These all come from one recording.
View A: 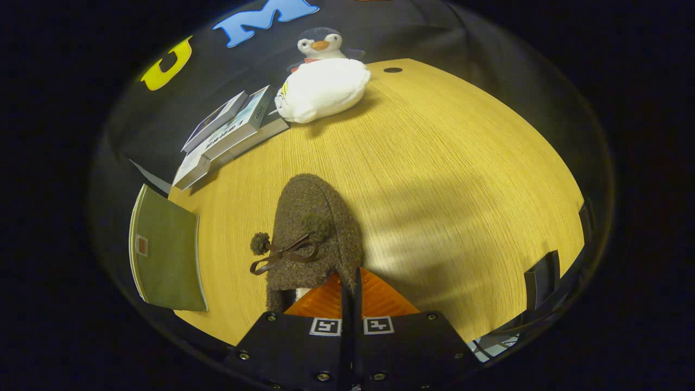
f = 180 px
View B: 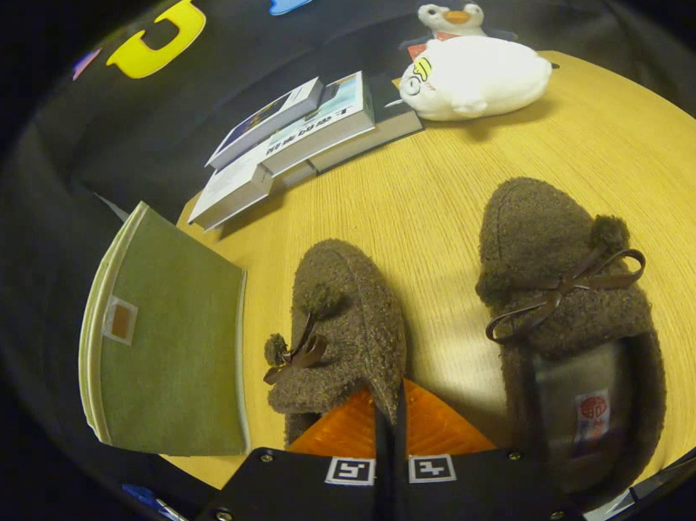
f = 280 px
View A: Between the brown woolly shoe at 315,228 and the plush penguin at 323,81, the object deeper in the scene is the plush penguin.
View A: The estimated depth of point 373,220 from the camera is 20.0 centimeters.
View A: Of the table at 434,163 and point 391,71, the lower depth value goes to the table at 434,163.
